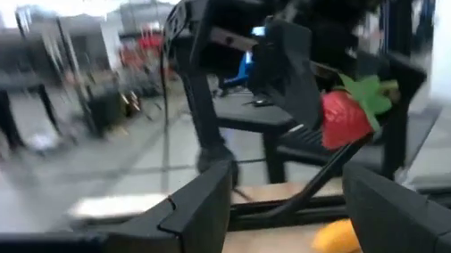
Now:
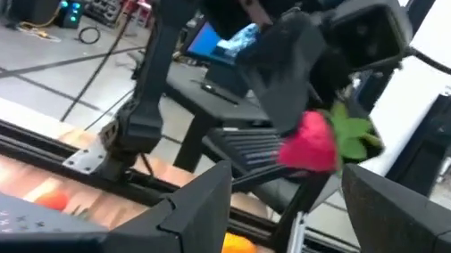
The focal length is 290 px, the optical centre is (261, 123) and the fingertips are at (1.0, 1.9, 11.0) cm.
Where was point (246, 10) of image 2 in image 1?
[233, 46]
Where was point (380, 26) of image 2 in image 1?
out of view
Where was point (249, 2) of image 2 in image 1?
[230, 40]
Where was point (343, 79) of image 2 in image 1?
[348, 39]
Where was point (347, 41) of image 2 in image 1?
[329, 8]
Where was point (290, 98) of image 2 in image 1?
[303, 94]
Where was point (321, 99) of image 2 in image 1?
[340, 69]
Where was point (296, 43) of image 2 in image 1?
[284, 46]
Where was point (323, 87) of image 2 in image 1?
[334, 58]
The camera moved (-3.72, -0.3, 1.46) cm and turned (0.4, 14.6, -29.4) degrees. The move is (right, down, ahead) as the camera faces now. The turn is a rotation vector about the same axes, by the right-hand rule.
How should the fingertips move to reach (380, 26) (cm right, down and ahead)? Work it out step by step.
In image 1: out of view, so can't triangulate
Estimated depth ≈ 20.8 cm
Right of the camera ≈ 8.6 cm
Down from the camera ≈ -7.1 cm
Offset = (right, down, depth) − fingertips = (8.6, -7.1, 20.8) − (1.0, 1.9, 11.0) = (7.6, -9.0, 9.8) cm
Between the fingers? no
